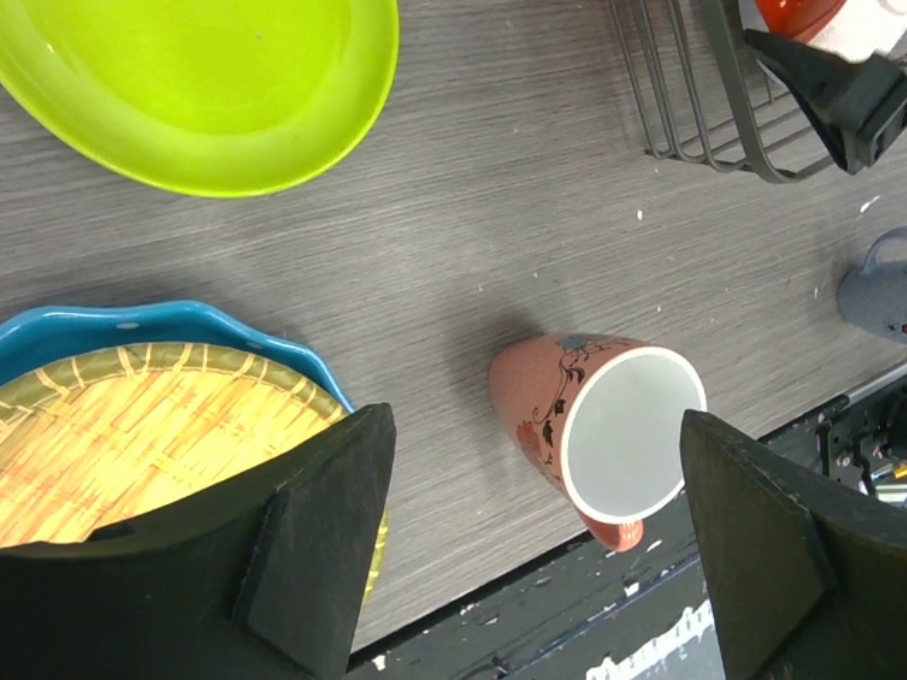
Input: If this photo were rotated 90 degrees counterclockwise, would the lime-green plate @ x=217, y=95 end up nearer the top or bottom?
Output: Bottom
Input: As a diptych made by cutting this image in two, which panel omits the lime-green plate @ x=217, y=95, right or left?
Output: Right
